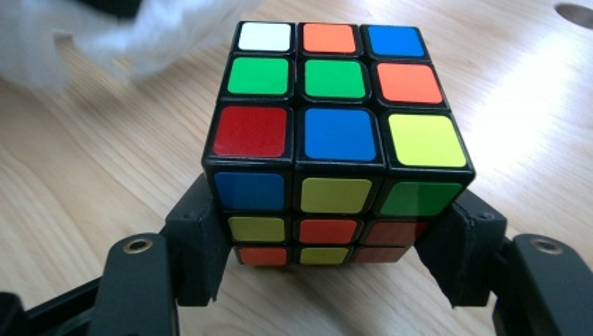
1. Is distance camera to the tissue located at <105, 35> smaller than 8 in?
yes
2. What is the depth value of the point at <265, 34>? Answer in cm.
around 8.0 cm
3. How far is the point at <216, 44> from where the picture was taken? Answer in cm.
around 19.1 cm
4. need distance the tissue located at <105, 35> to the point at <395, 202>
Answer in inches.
around 4.8 in
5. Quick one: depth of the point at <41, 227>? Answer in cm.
around 11.3 cm
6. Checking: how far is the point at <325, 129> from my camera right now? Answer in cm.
around 6.4 cm
